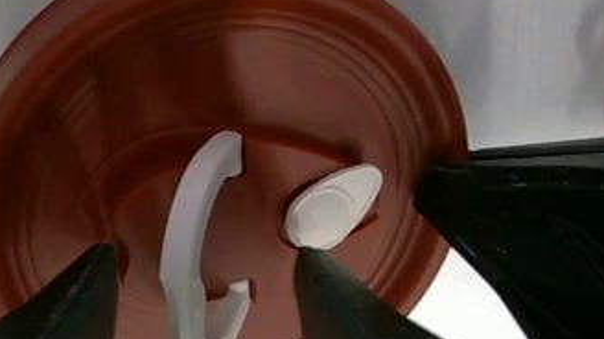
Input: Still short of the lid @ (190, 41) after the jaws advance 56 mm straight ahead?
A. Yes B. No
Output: B
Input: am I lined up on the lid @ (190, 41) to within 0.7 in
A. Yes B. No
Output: B
